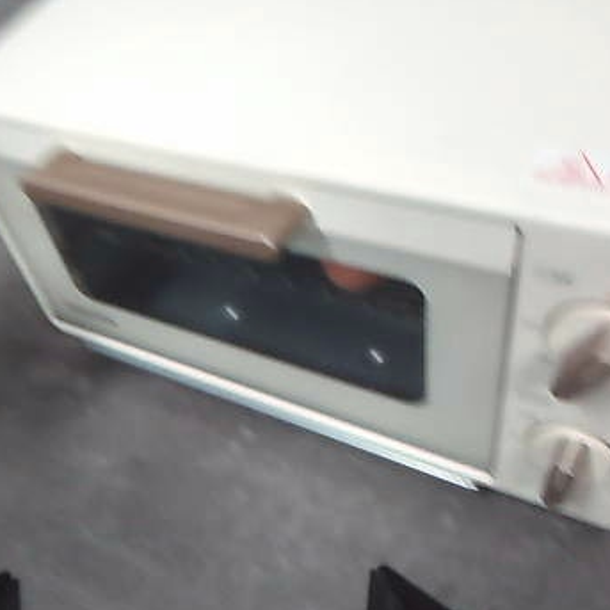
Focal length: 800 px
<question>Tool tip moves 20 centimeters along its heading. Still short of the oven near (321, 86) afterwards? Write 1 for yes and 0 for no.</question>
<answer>1</answer>
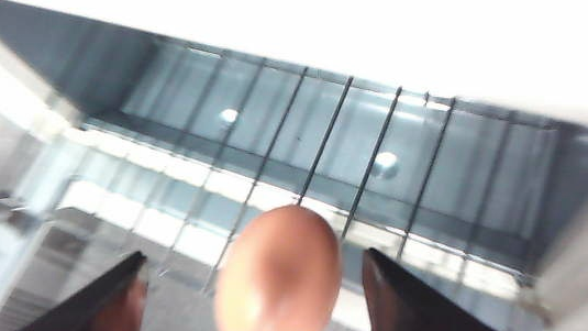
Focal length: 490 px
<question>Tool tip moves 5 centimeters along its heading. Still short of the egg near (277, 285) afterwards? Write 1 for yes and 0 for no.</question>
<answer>0</answer>
